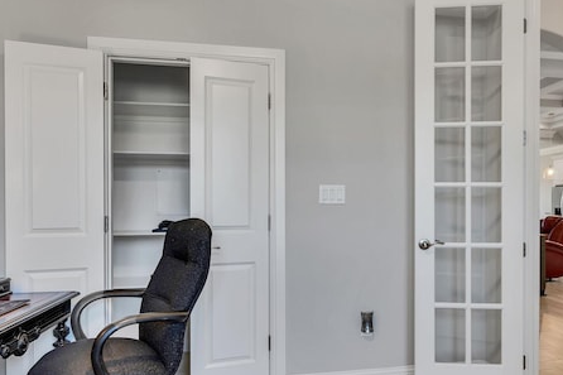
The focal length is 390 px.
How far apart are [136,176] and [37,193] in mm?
1213

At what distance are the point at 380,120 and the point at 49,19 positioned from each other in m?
2.03

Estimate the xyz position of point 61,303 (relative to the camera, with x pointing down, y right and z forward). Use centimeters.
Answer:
(59, -110, 209)

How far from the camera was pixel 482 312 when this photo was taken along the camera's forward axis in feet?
7.22

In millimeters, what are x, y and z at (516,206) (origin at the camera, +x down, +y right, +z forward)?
(109, 1368, 2150)

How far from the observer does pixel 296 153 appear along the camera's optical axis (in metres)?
2.54

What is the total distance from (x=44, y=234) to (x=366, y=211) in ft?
6.11

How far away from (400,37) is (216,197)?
160 centimetres

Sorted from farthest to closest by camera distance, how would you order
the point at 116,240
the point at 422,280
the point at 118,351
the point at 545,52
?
the point at 545,52 > the point at 116,240 > the point at 422,280 > the point at 118,351

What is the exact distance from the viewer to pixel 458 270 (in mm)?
2263

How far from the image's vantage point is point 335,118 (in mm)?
2571

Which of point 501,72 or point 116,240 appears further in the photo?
point 116,240

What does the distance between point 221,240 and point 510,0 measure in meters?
2.21

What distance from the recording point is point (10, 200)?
2.27 metres

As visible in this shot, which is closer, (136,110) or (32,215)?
(32,215)

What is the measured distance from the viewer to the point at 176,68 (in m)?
3.52

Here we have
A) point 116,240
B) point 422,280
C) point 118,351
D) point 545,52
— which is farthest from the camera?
point 545,52

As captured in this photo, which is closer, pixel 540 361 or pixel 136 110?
pixel 540 361

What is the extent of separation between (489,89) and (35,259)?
2752mm

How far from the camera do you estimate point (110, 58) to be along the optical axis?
251cm

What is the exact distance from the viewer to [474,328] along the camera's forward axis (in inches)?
86.3

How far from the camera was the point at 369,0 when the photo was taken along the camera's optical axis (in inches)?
104

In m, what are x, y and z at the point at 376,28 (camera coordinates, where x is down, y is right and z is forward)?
(-1.04, 0.64, 2.63)
